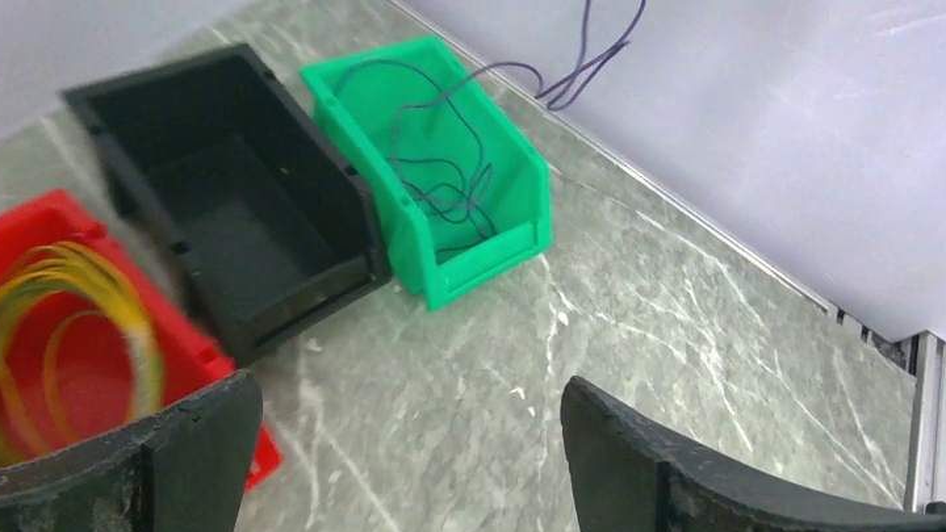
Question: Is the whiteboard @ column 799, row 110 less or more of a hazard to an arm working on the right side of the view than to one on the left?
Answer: more

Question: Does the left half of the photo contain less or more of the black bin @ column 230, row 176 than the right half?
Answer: more

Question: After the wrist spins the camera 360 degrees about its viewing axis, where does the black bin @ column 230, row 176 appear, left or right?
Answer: left

